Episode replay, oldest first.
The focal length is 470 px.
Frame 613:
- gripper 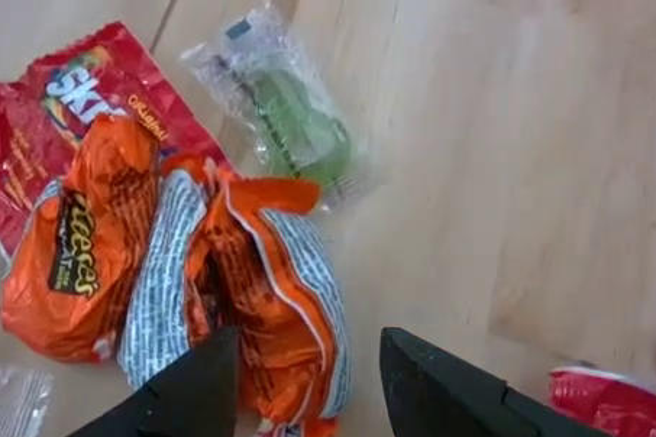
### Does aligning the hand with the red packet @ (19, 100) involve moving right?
nope

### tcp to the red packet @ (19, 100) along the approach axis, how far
6.6 cm

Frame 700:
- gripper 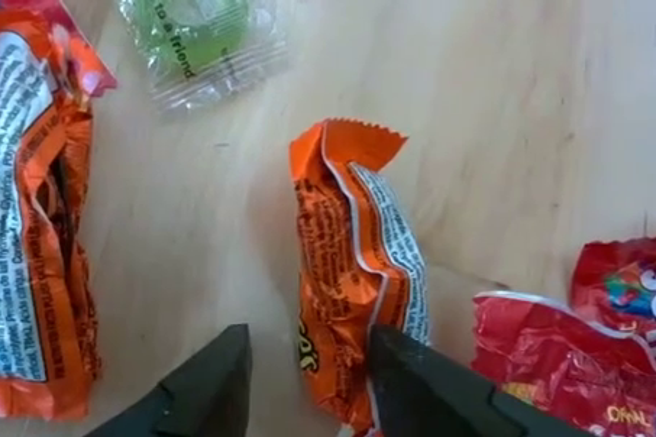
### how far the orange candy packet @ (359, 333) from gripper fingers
1.3 cm

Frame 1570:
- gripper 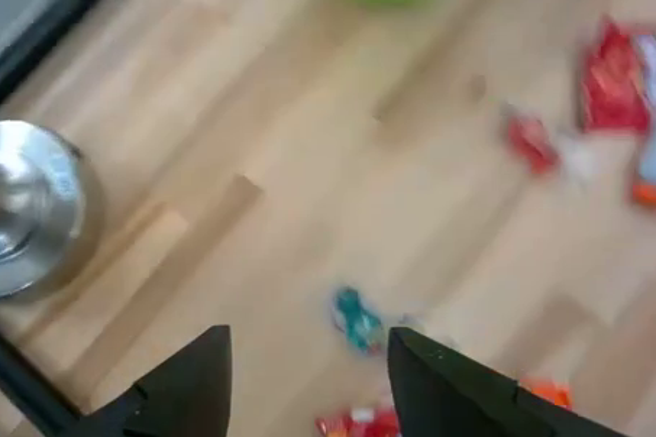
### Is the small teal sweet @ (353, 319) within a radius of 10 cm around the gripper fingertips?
nope

